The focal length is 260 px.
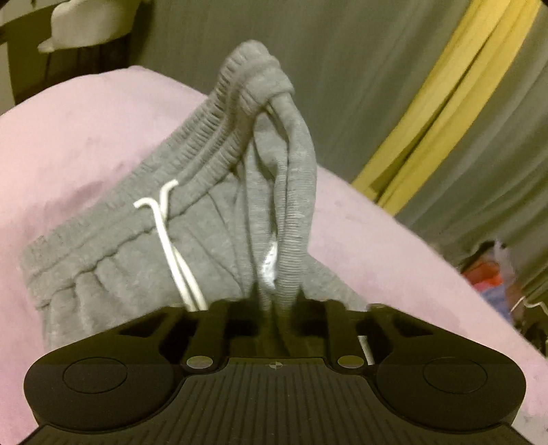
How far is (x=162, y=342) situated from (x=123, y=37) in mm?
1582

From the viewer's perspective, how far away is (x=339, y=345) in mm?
69

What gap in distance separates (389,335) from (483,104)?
3.068ft

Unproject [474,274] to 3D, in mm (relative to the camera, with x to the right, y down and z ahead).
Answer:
(866, 210, 888)

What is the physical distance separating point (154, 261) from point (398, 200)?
95.4 centimetres

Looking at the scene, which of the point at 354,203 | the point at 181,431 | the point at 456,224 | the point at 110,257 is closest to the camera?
the point at 181,431

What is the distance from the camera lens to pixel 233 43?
32.19 inches

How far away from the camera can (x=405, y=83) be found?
67.7cm

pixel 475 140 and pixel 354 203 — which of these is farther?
pixel 475 140

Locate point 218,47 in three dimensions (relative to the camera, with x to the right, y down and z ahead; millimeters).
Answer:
(-263, -754, 850)

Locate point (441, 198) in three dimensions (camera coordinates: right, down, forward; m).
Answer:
(0.646, -0.114, 0.873)

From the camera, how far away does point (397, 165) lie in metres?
0.892

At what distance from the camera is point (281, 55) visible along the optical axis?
784 mm

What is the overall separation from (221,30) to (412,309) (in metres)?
1.121

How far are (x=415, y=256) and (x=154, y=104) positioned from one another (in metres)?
0.393

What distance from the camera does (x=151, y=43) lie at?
3.084 feet

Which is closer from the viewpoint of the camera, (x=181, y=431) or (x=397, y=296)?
(x=181, y=431)

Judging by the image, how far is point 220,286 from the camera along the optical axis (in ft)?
0.566

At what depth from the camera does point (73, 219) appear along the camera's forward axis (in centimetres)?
15.3

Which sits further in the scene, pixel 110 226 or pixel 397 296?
pixel 397 296

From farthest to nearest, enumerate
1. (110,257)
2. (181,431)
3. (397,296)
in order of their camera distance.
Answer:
(397,296) > (110,257) > (181,431)

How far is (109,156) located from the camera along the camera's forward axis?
0.694 feet

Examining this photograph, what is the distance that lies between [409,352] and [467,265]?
124.9cm
